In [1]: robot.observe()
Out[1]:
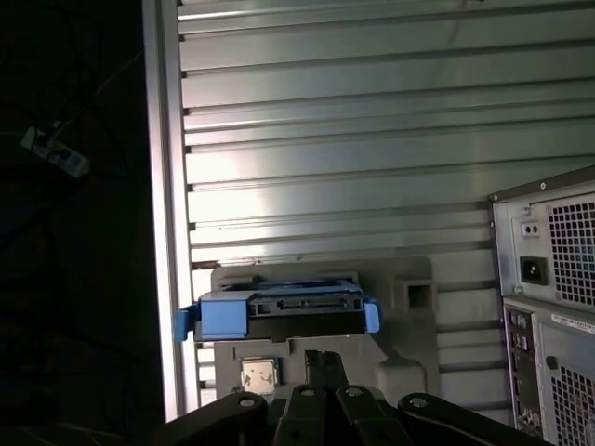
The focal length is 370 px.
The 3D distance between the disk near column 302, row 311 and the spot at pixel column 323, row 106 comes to 24.0 centimeters.
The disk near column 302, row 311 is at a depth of 21.3 centimeters.
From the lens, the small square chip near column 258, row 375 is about 34.6 centimeters away.
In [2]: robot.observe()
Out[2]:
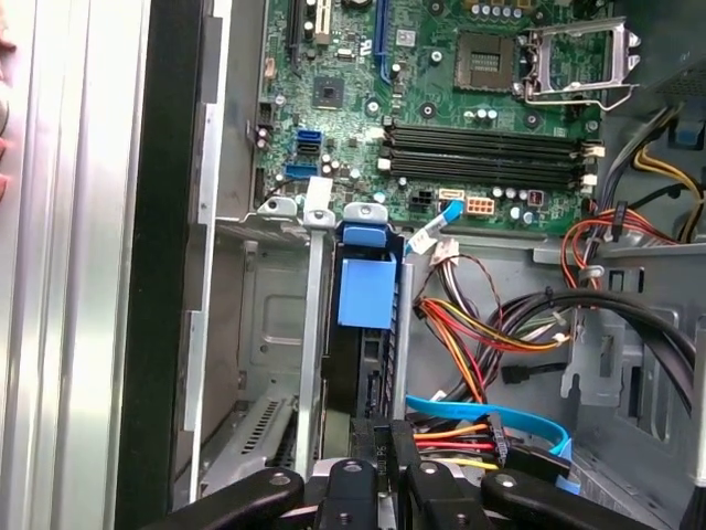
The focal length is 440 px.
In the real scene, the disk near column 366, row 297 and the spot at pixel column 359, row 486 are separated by 8.0 centimeters, point to point.
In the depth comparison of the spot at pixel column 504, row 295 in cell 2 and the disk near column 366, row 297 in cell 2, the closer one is the disk near column 366, row 297 in cell 2.
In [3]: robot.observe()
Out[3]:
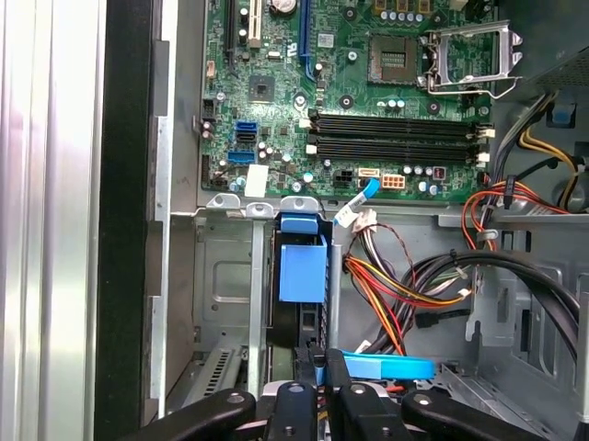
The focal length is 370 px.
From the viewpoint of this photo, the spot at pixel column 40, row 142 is 31.4 centimeters away.
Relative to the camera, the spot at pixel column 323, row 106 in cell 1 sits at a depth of 37.7 centimeters.
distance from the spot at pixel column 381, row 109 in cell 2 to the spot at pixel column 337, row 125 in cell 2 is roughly 3.3 centimeters
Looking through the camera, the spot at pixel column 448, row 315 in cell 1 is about 36.4 centimeters away.
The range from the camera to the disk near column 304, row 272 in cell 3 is 16.5 centimeters.
